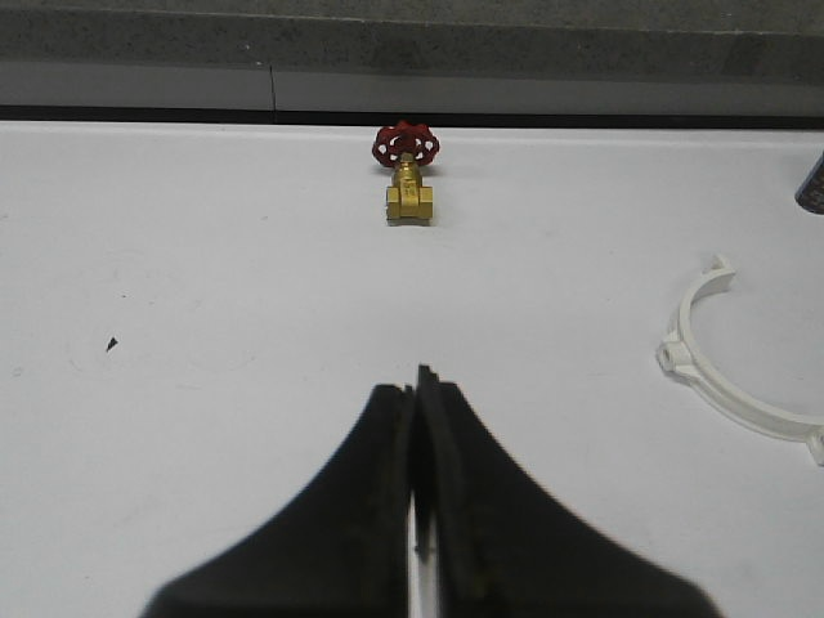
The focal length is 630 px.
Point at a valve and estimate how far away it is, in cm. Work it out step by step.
Pixel: (404, 147)
Opposite edges: (402, 222), (406, 123)
Span in the image = √((406 - 402)² + (222 - 123)²) = 99 px
Physical span ≈ 7.5 cm
Depth = focal length × physical span / span in the image = 630 × 7.5 / 99 = 47.7 cm
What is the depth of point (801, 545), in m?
0.328
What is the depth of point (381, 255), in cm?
45.1
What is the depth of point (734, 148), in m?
0.561
